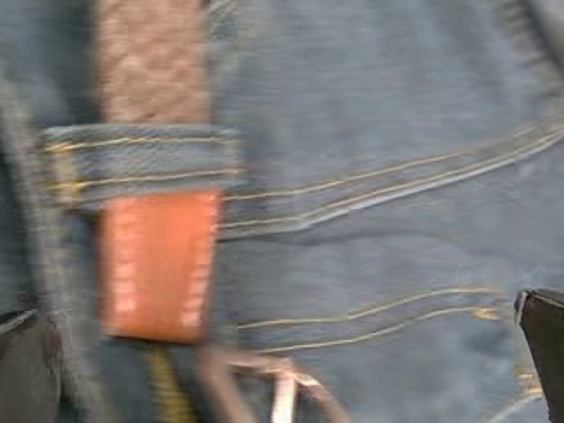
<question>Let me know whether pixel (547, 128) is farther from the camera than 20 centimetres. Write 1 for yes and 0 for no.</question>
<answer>1</answer>
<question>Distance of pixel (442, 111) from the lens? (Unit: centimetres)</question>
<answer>24.5 centimetres</answer>
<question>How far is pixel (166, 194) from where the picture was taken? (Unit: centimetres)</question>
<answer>12.5 centimetres</answer>
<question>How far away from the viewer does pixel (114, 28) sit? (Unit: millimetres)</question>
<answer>130 millimetres</answer>
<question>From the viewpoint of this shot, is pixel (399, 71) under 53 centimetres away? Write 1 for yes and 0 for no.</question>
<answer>1</answer>
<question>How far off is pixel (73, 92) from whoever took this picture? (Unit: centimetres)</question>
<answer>12.8 centimetres</answer>
